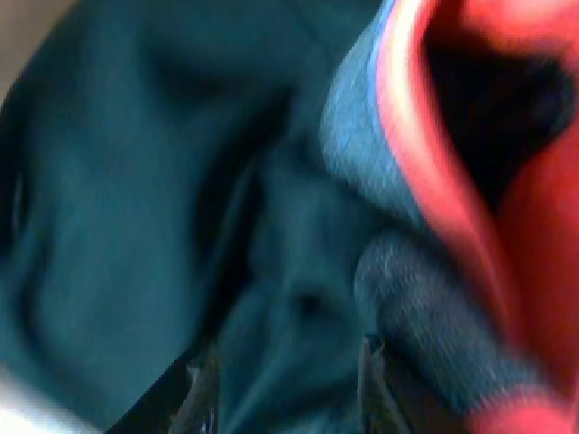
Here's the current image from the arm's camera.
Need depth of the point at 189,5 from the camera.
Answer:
Depth: 172 millimetres.
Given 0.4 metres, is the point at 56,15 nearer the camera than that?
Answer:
Yes
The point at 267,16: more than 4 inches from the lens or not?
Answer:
Yes
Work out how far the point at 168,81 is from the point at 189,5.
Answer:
Around 30 millimetres.
